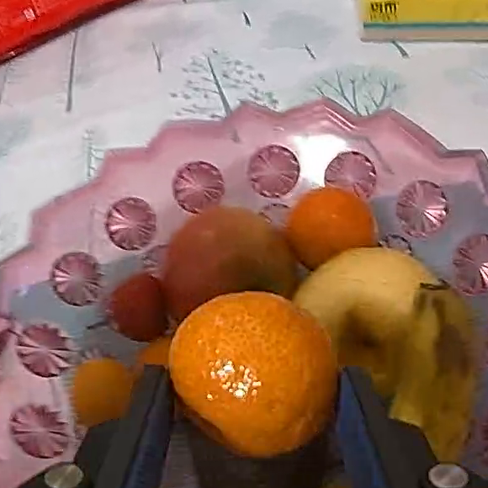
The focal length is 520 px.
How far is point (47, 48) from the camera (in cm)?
53.0
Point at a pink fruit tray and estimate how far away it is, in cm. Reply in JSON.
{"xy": [441, 206], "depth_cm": 24.8}
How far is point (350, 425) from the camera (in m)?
0.103
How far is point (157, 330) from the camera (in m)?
0.243
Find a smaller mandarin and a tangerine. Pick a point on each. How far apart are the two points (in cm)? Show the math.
Smaller mandarin: pixel (328, 221), depth ~ 24.1 cm
Tangerine: pixel (249, 358), depth ~ 10.9 cm
Gap in the image plane ~ 5.0 cm
Depth gap = 24.1 - 10.9 = 13.2 cm
Distance = sqrt(gap in the image plane**2 + depth gap**2) = sqrt(5.0**2 + 13.2**2) = 14.1 cm
